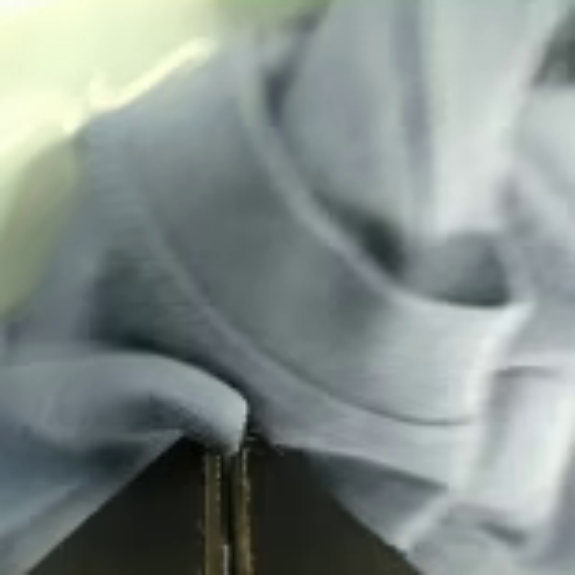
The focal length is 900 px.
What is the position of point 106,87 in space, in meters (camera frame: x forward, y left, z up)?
(0.165, 0.033, 0.037)

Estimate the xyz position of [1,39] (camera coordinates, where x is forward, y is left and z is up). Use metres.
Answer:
(0.146, 0.047, 0.041)

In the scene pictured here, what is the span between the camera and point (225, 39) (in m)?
0.179

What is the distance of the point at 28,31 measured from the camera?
0.488 feet

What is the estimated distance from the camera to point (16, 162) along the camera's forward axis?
0.161 metres

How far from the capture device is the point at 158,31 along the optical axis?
167 mm

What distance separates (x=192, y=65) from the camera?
17.7 centimetres

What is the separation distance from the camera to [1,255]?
169 millimetres

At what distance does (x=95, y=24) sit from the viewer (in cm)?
15.7

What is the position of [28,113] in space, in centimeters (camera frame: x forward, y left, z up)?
(15.7, 4.6, 3.1)

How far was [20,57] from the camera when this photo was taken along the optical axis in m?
0.150

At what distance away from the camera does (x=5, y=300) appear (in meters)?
0.174
